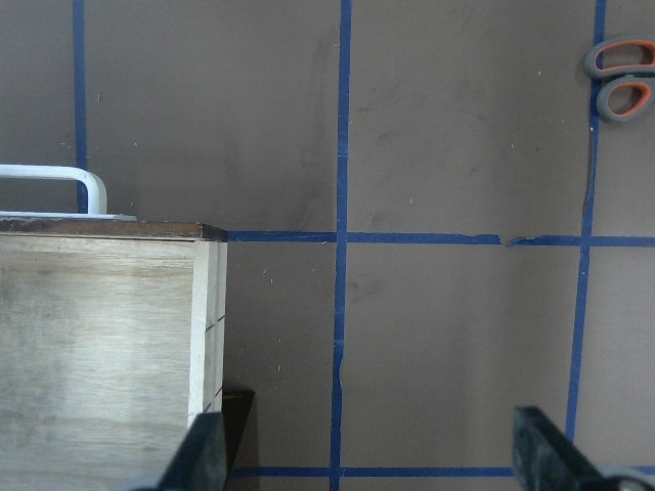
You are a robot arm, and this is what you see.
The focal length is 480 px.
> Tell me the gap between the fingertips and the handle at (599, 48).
43.3 centimeters
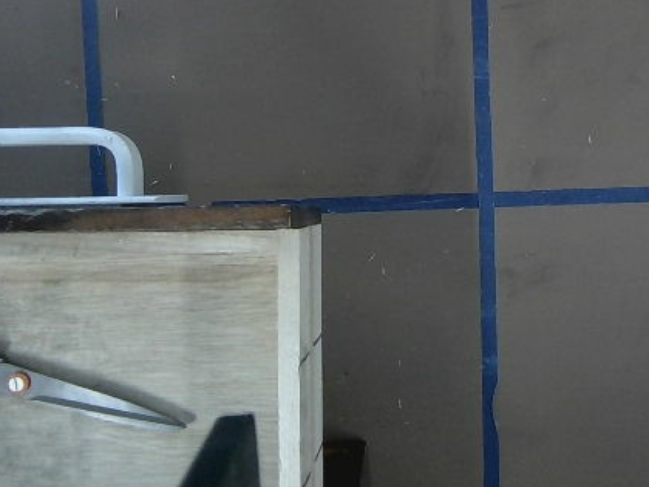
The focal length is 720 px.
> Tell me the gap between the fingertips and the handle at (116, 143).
21.7 centimeters
